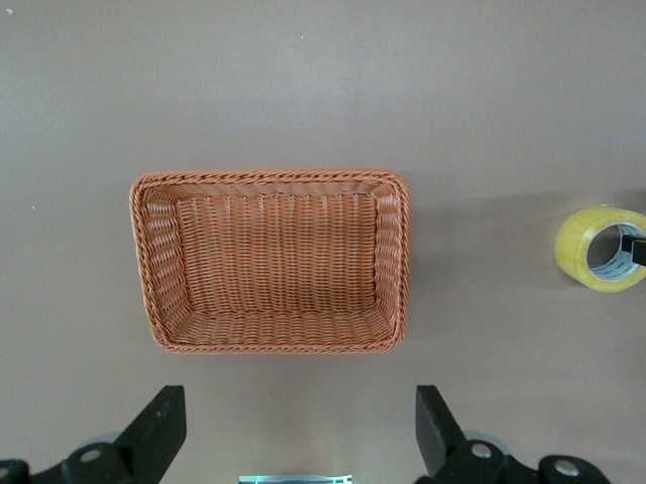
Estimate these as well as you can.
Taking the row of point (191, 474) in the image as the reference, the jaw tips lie above it.
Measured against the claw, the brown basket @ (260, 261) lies left.
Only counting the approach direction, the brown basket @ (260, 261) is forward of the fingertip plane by 391 millimeters.
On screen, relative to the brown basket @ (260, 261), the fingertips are lower.
